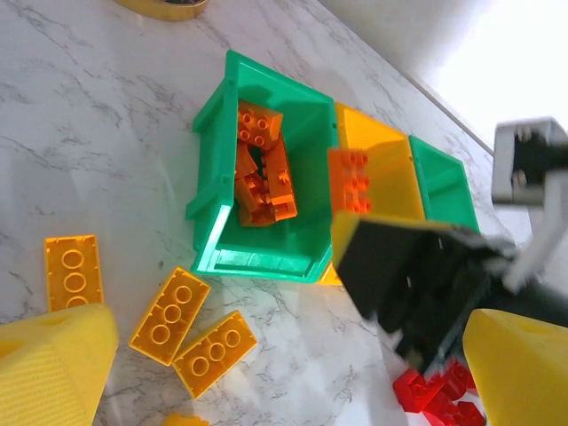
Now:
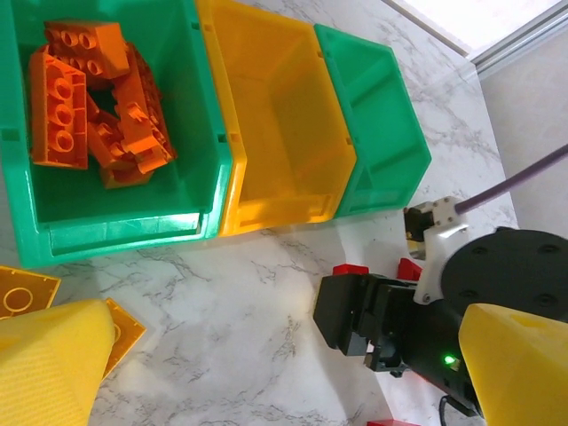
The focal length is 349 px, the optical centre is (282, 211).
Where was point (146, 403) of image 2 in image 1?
[240, 405]
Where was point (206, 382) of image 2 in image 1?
[283, 403]
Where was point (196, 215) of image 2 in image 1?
[308, 262]
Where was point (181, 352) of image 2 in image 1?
[269, 371]
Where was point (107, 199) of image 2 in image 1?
[240, 235]
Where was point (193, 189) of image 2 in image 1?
[305, 241]
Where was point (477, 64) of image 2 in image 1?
hidden
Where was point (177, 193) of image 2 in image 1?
[286, 242]
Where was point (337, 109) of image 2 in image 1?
[419, 203]
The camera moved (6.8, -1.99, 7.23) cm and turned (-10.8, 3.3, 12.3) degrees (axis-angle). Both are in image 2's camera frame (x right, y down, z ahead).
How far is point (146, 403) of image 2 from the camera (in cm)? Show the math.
Same point in image 1: (240, 405)
Lens distortion: small
With the camera's turn undone = (240, 405) rotated by (10.8, -3.3, -12.3) degrees = (256, 333)
Parallax in x = 256 - 146 = 110 px
Pixels from centre = 256 - 282 = -26 px
Depth = (focal length · move right - pixels from centre · move ahead) / parallax = (349 · 6.8 - (-26) · 7.23) / 110 = (2373.2 - (-187.98)) / 110 = 2561.18 / 110 = 23.3 cm
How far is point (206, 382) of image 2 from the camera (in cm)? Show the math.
Same point in image 1: (283, 403)
Lens distortion: small
With the camera's turn undone = (283, 403) rotated by (10.8, -3.3, -12.3) degrees = (295, 323)
Parallax in x = 295 - 206 = 89 px
Pixels from centre = 295 - 282 = 13 px
Depth = (focal length · move right - pixels from centre · move ahead) / parallax = (349 · 6.8 - 13 · 7.23) / 89 = (2373.2 - 93.99) / 89 = 2279.21 / 89 = 25.6 cm
